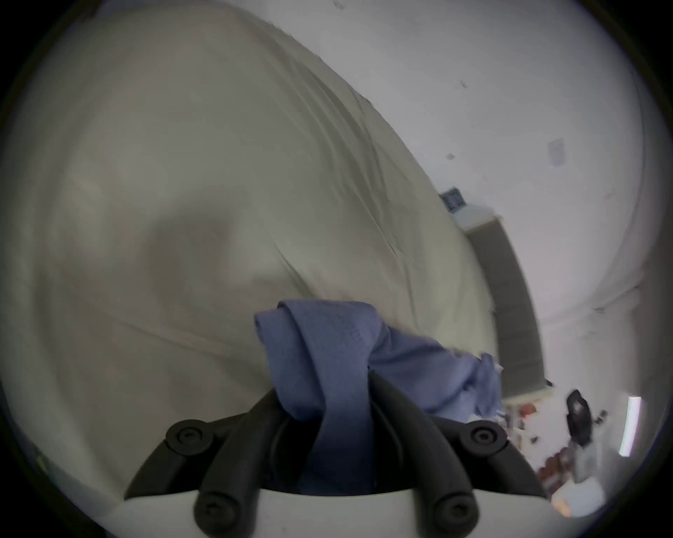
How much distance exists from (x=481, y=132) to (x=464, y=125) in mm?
113

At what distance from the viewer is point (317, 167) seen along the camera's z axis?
0.209m

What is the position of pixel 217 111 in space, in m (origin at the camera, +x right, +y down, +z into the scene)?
(-0.114, -0.151, 0.127)

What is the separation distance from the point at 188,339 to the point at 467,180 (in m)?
1.417

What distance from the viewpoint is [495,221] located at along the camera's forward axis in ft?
3.596

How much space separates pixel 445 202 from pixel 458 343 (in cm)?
109.2

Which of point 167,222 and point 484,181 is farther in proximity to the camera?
point 484,181

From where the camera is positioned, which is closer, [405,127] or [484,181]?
[405,127]

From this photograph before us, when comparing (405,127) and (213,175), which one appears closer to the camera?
(213,175)

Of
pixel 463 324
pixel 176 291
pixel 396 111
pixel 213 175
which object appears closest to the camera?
pixel 176 291

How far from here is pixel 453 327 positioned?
1.291ft

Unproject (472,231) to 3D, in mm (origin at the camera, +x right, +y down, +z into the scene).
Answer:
(977, -278, 1205)

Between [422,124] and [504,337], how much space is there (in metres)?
1.198

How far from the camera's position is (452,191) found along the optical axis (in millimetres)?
1092

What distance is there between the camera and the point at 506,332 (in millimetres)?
779

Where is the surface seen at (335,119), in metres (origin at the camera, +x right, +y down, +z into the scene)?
(-0.002, -0.277, 0.300)

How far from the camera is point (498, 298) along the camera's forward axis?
89.4cm

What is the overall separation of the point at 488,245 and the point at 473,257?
5.93 inches

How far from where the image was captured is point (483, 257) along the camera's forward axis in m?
1.068

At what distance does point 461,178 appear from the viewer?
0.997 m

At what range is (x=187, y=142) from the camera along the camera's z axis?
0.340ft

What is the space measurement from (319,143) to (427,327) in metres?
0.322

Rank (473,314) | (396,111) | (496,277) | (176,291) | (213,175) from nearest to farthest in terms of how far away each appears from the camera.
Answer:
(176,291) < (213,175) < (473,314) < (396,111) < (496,277)
